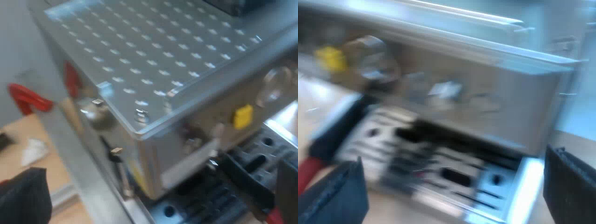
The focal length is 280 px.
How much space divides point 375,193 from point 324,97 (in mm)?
274

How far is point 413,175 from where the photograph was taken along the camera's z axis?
1.388 ft

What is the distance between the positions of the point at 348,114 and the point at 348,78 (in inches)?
8.90

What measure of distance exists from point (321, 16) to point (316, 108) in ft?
1.223

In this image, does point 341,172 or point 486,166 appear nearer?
point 341,172

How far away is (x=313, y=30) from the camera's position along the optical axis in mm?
250

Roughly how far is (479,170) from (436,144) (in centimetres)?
8.1

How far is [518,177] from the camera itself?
1.319 ft

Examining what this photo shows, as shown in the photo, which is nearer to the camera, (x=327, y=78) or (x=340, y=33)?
(x=340, y=33)

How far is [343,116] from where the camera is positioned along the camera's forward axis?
482 millimetres

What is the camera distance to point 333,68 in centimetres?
26.9

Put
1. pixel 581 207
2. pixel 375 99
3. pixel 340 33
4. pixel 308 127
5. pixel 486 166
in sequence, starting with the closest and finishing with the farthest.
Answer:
pixel 581 207, pixel 340 33, pixel 375 99, pixel 486 166, pixel 308 127

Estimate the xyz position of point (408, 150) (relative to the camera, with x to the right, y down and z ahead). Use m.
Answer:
(-0.061, 0.062, 0.452)

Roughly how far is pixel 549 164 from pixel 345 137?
1.422 ft

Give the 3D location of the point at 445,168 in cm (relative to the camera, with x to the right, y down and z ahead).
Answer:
(-0.3, 8.4, 42.5)

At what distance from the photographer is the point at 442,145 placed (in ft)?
1.482

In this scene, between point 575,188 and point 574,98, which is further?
point 574,98

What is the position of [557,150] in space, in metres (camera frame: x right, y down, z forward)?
(0.037, 0.013, 0.096)

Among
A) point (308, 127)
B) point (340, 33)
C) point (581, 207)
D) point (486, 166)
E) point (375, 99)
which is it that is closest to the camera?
point (581, 207)

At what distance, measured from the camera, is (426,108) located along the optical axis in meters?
0.272

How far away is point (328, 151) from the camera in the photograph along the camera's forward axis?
0.451 metres

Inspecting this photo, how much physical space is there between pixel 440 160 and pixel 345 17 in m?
0.265

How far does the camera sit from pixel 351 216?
0.290 feet
